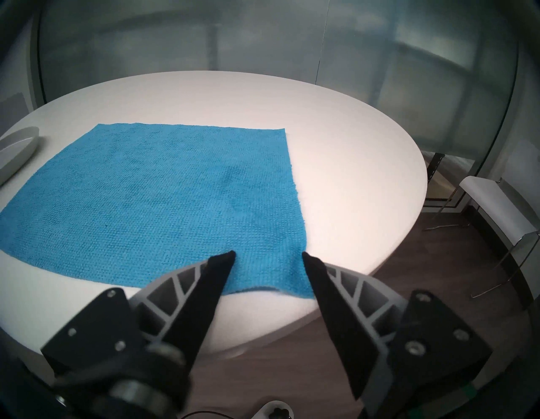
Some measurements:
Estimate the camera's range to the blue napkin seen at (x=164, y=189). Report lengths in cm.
approximately 16.4 cm
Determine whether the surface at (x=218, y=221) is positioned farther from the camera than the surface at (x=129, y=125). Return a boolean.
false
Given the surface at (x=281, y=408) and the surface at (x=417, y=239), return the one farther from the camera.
the surface at (x=417, y=239)
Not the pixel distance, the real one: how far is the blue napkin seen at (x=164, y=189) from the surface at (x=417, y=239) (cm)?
approximately 144.9 cm
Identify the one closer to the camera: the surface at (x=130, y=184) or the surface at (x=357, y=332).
the surface at (x=357, y=332)
